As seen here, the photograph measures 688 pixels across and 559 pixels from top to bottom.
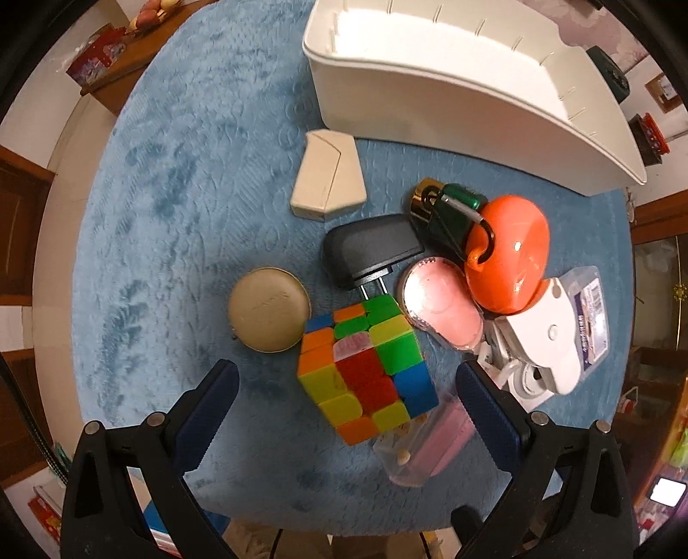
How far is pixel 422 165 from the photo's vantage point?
0.534ft

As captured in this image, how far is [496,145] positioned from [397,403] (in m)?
0.16

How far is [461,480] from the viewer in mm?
155

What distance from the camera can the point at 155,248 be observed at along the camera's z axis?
0.15 m

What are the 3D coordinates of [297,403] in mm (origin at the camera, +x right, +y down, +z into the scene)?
(-30, 73, 154)

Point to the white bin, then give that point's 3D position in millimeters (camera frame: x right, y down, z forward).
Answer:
(452, 99), at (53, -93, 97)

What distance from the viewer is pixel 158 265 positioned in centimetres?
15.4

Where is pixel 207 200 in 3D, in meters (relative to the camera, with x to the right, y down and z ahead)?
(-0.095, -0.061, 0.157)

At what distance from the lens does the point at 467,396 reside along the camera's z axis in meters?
0.10

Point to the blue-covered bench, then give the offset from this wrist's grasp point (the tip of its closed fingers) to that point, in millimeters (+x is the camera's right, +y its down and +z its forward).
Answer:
(181,207), offset (-117, -93, 26)

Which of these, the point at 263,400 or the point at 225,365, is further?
the point at 263,400

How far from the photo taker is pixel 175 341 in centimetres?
15.3

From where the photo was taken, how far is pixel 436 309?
0.14 metres

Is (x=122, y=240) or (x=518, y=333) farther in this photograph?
(x=122, y=240)

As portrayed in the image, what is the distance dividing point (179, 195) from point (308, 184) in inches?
4.02

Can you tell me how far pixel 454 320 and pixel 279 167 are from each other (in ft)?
0.48

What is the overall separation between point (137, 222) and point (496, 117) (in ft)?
0.83

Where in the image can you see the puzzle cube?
[368,370]

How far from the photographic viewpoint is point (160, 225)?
0.15 meters

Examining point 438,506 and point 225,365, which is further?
point 438,506
